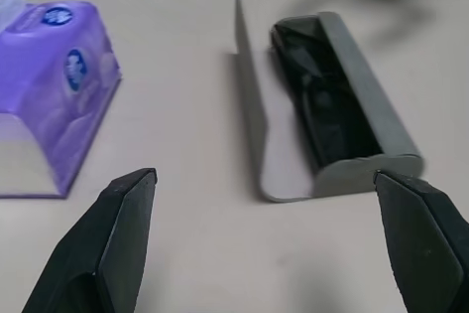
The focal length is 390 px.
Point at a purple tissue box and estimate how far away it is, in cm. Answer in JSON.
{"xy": [10, 128], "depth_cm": 18.5}
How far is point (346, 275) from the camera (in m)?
0.172
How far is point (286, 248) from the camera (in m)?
0.184
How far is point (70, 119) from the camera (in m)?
0.223
